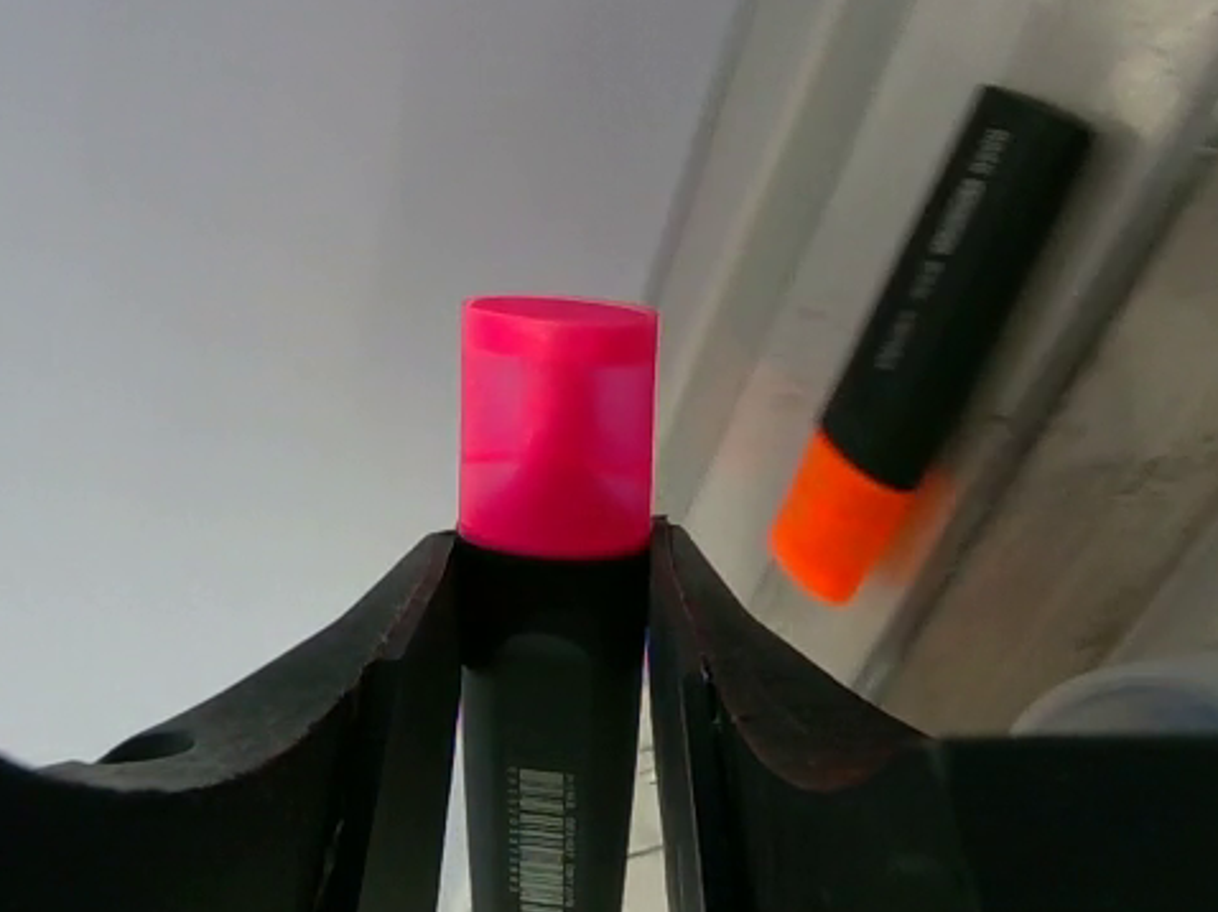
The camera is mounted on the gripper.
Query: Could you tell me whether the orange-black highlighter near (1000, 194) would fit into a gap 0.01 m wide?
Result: No
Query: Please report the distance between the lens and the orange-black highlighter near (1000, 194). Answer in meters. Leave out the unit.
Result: 0.174
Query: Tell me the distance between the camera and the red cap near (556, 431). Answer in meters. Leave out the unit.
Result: 0.128
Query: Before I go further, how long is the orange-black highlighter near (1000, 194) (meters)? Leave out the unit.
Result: 0.103
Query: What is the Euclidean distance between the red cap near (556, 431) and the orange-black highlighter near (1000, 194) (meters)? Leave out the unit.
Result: 0.097
